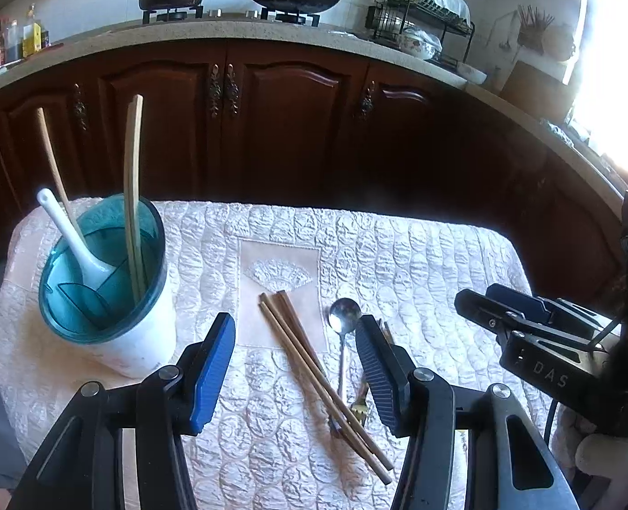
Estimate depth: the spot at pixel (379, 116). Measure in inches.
Approximately 31.2 inches.
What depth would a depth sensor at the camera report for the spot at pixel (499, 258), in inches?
Approximately 16.4 inches.
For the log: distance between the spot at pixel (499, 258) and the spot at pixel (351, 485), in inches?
Approximately 16.6 inches.
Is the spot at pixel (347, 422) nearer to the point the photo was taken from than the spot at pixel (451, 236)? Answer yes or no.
Yes.
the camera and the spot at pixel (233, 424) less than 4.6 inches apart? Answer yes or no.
No.
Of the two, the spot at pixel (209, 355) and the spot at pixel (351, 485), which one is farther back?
The spot at pixel (351, 485).
